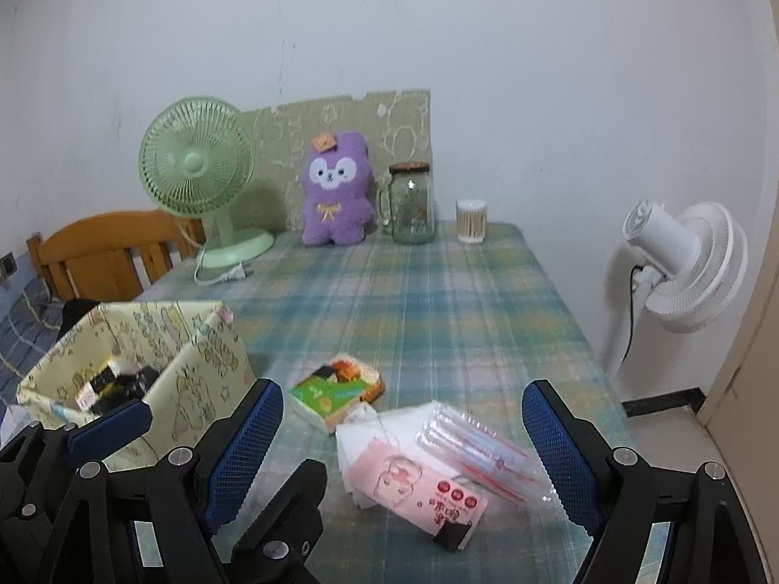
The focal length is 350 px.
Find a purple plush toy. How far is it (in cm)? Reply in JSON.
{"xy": [336, 174], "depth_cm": 60.6}
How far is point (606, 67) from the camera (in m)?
0.52
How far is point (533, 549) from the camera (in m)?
0.17
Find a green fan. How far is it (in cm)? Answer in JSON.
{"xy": [197, 151], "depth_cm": 46.8}
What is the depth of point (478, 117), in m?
0.61
